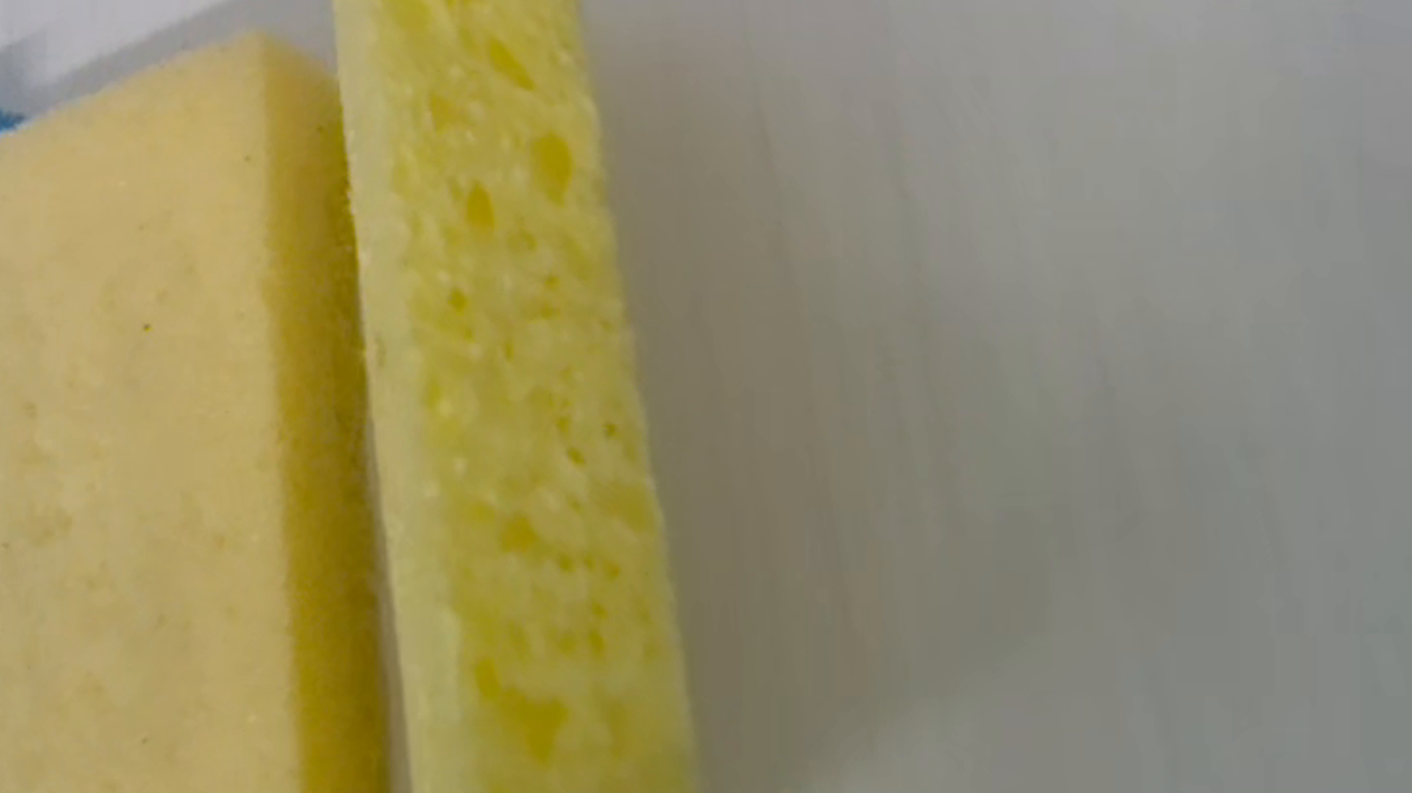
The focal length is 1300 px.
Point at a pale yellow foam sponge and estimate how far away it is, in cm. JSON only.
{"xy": [545, 710], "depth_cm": 8.7}
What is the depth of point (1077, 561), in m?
0.130
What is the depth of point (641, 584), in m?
0.091
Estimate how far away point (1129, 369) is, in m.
0.131
